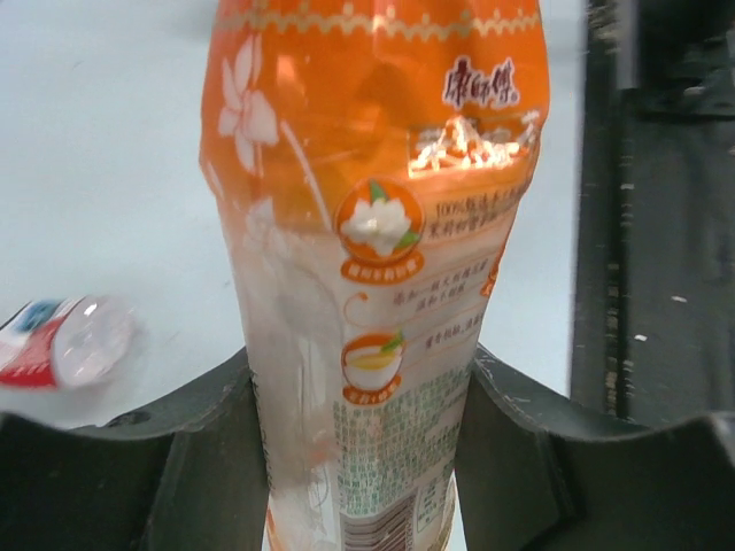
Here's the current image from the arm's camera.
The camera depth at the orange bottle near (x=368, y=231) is 6.8 centimeters.
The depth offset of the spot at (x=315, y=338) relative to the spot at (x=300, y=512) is -3.1 centimeters.
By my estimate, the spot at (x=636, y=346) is 28.0 centimeters from the camera.
